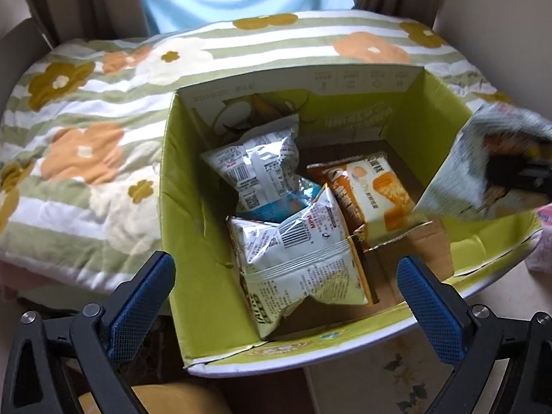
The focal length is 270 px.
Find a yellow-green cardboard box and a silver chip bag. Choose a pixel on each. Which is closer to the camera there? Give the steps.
Yellow-green cardboard box: pixel (402, 105), depth ≈ 31.8 cm
Silver chip bag: pixel (292, 260), depth ≈ 19.2 cm
Comparison: 19.2 < 31.8
Closer: silver chip bag
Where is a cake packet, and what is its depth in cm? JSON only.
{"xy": [376, 204], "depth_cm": 24.6}
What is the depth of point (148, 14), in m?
1.024
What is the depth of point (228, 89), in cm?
25.8
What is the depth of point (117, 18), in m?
0.894
